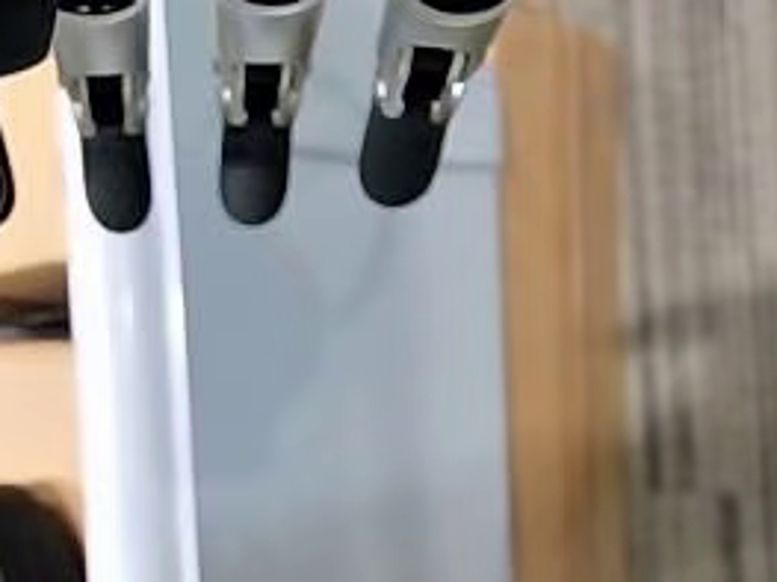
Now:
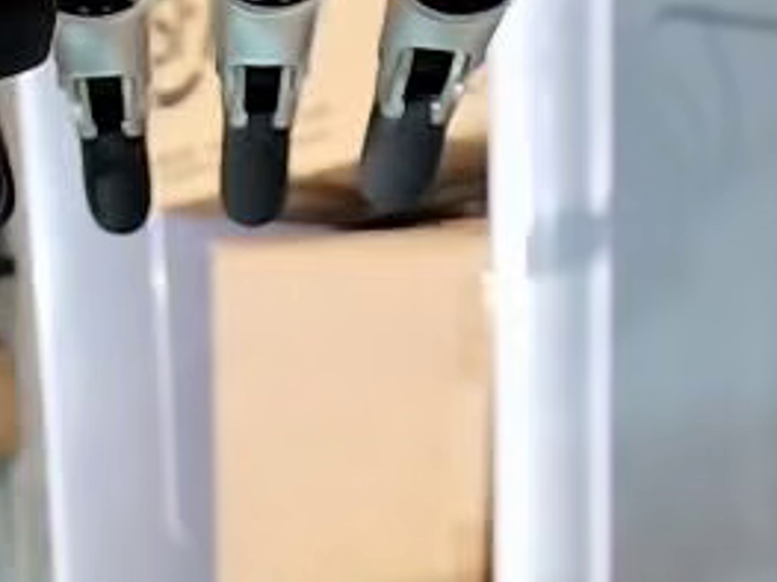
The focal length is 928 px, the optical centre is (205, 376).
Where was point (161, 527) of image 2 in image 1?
out of view
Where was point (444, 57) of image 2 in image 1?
on the gripper
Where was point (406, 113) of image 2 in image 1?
on the gripper
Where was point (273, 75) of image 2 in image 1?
on the gripper
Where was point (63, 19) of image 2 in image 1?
on the gripper
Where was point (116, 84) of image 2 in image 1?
on the gripper
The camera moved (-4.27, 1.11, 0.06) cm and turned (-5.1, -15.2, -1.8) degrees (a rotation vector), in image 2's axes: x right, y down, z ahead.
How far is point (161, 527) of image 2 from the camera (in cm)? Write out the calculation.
Same point in image 1: out of view, so can't triangulate
Depth by eye ≈ 60.7 cm
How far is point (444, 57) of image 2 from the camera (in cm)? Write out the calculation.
Same point in image 1: it moves with the camera, so can't triangulate
Depth by eye ≈ 13.9 cm
